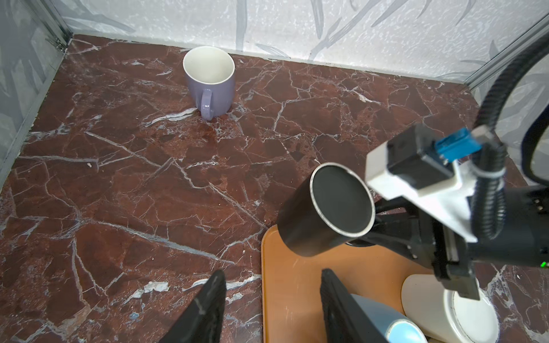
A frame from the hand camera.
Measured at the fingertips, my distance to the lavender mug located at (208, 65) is 38.9 cm.
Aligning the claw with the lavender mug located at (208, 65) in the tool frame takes 12.0 cm to the left and 9.2 cm up.
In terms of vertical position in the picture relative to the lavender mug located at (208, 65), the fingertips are further down.
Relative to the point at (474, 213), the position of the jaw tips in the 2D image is lower.
